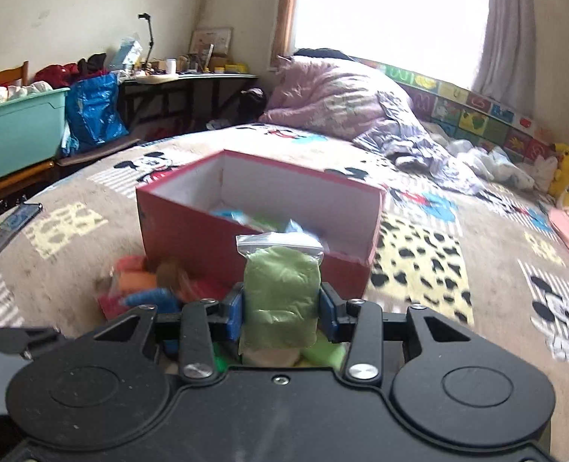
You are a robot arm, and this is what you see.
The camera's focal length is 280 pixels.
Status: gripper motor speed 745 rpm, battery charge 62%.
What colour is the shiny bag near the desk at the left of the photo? The shiny bag is blue.
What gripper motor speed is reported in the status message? 745 rpm
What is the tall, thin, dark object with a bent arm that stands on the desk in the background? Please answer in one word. Lamp
Need depth of the point at (456, 62) from the camera. Report lengths in millimetres. 1182 millimeters.
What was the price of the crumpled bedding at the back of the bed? The price of the bedding cannot be determined from the photo.
